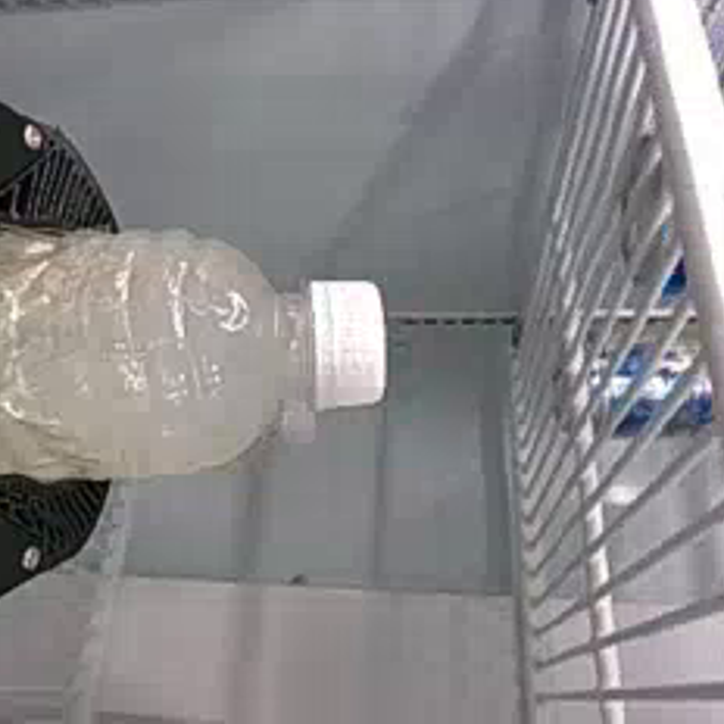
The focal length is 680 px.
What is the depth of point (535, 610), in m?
0.411
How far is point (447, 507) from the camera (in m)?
0.483
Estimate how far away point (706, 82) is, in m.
0.163
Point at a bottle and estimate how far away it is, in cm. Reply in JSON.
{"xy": [101, 357], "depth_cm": 13.9}
